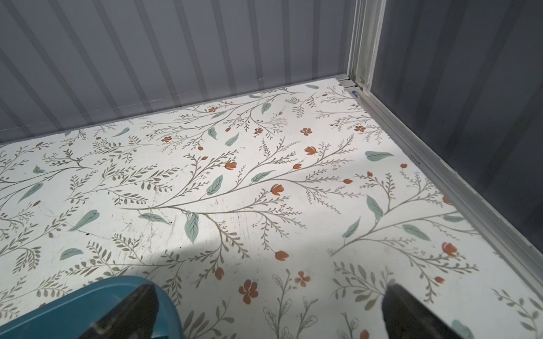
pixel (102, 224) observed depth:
25.9 cm
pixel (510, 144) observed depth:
23.6 cm
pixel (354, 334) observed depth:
16.9 cm
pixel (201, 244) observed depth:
23.1 cm
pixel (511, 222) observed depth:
24.3 cm
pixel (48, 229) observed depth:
26.3 cm
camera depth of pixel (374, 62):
43.8 cm
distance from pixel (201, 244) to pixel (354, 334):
14.9 cm
